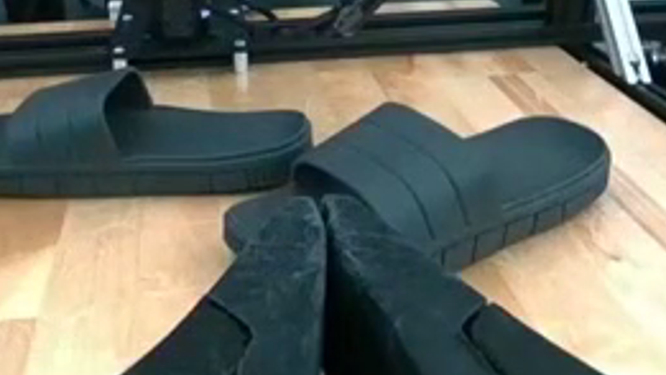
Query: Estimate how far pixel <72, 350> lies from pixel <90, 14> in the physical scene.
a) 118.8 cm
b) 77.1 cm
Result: b
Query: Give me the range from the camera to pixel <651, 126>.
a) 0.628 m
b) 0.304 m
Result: a
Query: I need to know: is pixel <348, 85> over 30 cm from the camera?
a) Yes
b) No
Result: a
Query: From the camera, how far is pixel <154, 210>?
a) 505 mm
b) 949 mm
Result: a
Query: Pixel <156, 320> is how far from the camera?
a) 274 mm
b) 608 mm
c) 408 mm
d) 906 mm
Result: c
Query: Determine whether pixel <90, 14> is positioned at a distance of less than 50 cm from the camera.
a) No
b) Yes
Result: a
